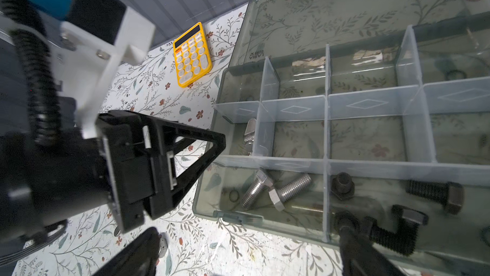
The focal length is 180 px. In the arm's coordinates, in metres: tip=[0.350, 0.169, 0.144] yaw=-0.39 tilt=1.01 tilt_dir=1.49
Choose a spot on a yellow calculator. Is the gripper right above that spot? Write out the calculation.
Yellow calculator: at (191, 55)
Going straight down, the gripper lands at: (288, 234)
Gap right in the image ≈ -0.184 m
Gap up in the image ≈ 0.321 m
Image right, in the arm's axes = (cos(yaw), sin(yaw)) = (cos(-0.39), sin(-0.39)) = (0.925, -0.380)
Image up, in the arm's axes = (-sin(yaw), cos(yaw)) = (0.380, 0.925)
Move = gap right × image right + gap up × image up = -0.184 × (0.925, -0.380) + 0.321 × (0.380, 0.925) = (-0.048, 0.367) m
Goal = tip + move = (0.350, 0.169) + (-0.048, 0.367) = (0.302, 0.536) m
Distance to move = √((-0.048)² + 0.367²) = 0.370 m
Lined up (within 0.02 m)? 0.370 ≥ 0.02, so no
